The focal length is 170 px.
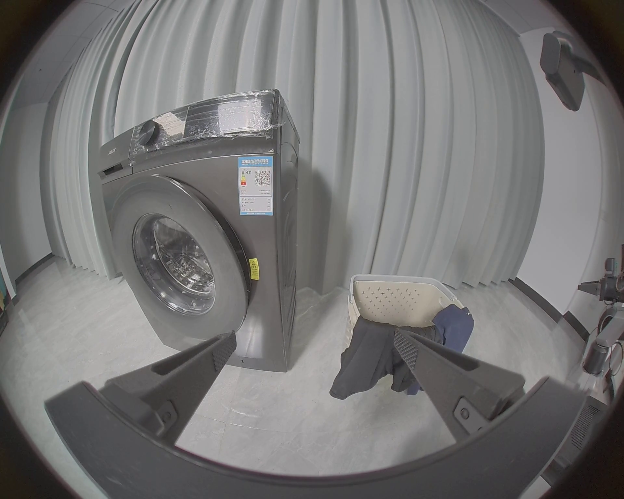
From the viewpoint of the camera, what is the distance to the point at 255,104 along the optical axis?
8.99 inches

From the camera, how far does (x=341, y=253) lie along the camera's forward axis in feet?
3.175

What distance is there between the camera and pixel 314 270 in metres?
0.976

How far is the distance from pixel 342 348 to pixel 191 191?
2.546 feet

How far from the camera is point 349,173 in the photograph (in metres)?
0.801

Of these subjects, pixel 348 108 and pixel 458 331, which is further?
pixel 348 108

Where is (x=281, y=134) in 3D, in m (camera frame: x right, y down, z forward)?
(-0.056, -0.213, 0.276)

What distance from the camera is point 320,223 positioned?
2.801 ft

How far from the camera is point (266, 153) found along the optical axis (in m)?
0.267

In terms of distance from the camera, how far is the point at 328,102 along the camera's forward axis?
2.062 feet

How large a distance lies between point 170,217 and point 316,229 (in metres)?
0.674

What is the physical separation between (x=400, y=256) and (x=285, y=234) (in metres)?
0.825

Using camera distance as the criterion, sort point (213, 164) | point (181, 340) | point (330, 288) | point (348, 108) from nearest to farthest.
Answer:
point (213, 164) → point (181, 340) → point (348, 108) → point (330, 288)

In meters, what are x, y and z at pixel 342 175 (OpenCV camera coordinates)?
(0.147, -0.354, 0.763)

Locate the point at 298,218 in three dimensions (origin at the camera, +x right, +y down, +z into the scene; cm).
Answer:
(-6.6, -15.3, 82.9)

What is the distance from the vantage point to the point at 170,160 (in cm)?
25.9

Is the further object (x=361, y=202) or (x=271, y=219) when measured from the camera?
(x=361, y=202)

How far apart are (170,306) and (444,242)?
139.3cm

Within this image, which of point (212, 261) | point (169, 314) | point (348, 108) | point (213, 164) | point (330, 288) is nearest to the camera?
point (213, 164)

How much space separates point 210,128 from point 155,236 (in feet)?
1.240

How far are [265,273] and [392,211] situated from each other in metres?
0.772

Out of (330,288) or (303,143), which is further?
(330,288)

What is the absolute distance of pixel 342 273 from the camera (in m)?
1.030
